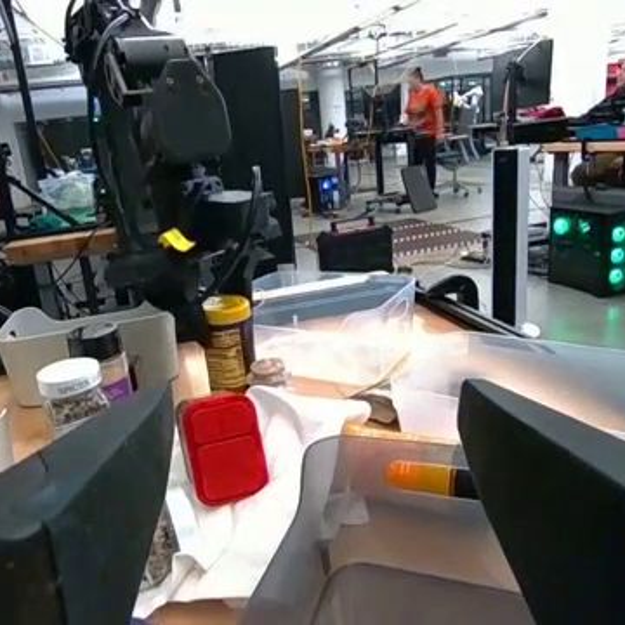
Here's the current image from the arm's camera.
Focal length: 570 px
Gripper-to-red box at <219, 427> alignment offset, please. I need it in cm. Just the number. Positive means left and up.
[3.9, -14.0]
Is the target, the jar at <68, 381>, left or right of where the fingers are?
left
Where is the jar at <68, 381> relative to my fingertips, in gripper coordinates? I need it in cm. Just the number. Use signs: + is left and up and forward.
[14.9, -12.9, 25.9]
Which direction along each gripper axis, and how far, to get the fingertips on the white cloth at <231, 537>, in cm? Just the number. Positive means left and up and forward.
[3.0, -18.6, 16.9]
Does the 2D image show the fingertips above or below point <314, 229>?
below
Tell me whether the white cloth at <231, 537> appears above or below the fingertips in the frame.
below
